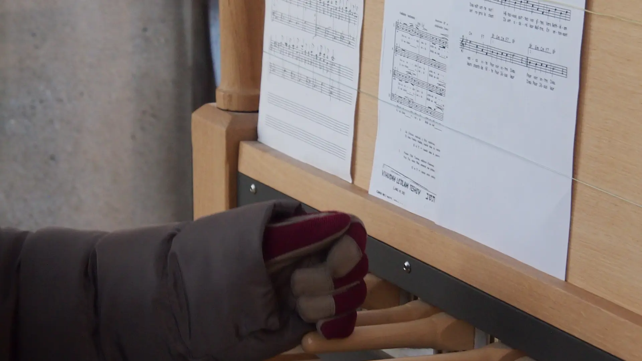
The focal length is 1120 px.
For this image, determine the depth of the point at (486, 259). It's about 89.4 cm away.
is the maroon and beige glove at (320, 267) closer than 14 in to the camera no
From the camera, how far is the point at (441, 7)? I'd say 91.4 cm.
